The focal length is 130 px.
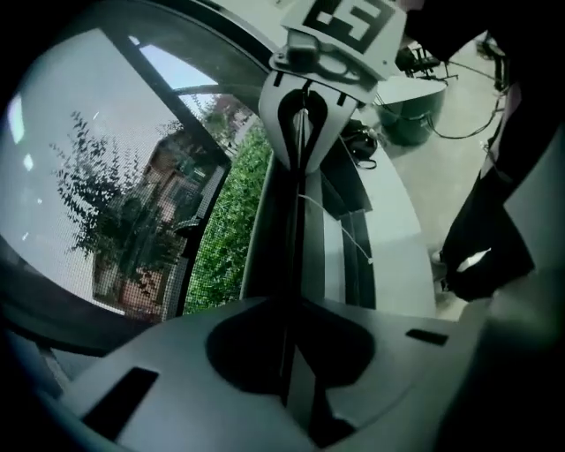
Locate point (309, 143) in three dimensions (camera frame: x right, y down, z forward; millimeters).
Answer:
(28, -92, 132)

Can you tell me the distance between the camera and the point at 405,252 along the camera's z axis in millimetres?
552

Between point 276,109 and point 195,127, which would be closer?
point 276,109

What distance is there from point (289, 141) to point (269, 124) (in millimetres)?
28

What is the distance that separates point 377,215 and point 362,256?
27.3cm

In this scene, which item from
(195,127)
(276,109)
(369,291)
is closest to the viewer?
(276,109)

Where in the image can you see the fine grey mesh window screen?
[132,274]

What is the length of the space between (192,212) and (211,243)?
0.315m

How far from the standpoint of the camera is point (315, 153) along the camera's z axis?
13.2 centimetres

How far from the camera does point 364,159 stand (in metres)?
0.866

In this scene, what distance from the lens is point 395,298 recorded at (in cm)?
50.6

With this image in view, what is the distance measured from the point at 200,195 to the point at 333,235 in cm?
74.0

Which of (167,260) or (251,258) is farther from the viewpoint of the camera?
(167,260)

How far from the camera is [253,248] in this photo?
0.389 feet

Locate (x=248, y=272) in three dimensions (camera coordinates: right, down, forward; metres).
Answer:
(-0.031, 0.040, 0.112)

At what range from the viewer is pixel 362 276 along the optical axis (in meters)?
0.619

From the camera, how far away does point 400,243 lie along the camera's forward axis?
1.910 ft

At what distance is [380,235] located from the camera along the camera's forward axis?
0.668 meters
